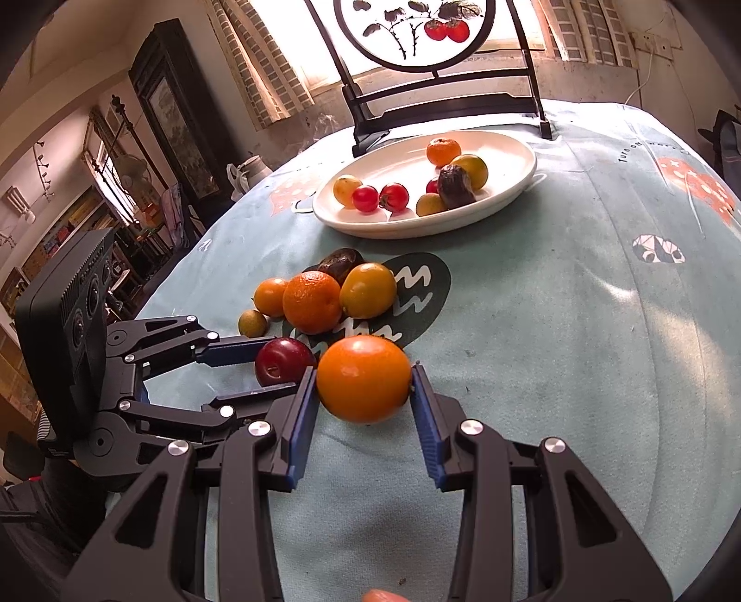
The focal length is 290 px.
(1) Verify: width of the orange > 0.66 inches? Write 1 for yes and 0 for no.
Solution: 1
